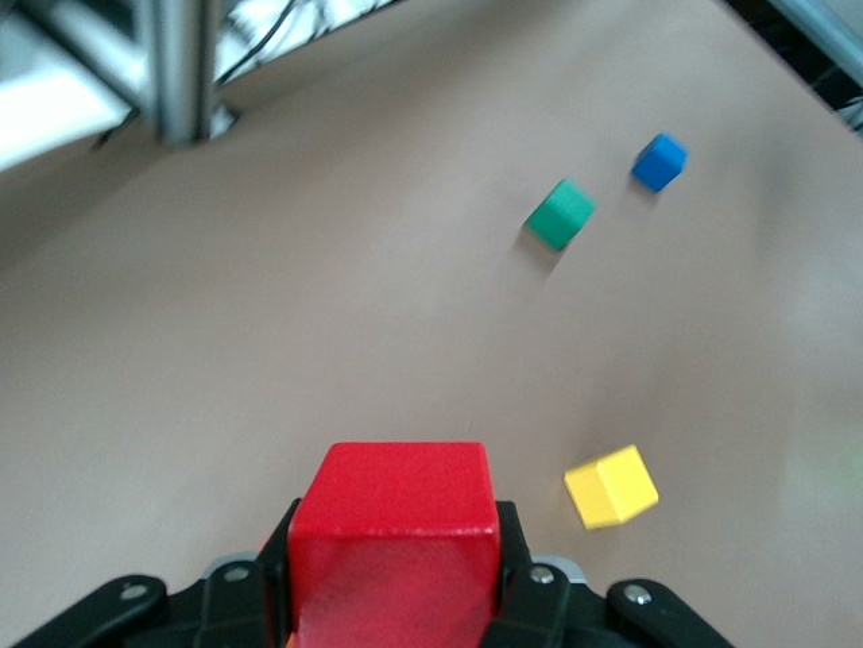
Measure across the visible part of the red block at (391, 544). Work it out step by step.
Physical size ≈ 4.8 cm
Edges: (287, 544), (499, 544)
Size in pixels = 499 - 287 = 212 px
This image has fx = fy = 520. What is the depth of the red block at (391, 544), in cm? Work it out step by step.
Depth = focal length * physical size / size in pixels = 520 * 4.8 / 212 = 11.8 cm
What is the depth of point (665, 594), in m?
0.106
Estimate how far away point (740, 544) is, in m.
0.523
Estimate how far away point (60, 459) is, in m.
0.322
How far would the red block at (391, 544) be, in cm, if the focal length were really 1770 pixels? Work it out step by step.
Depth = focal length * physical size / size in pixels = 1770 * 4.8 / 212 = 40.1 cm
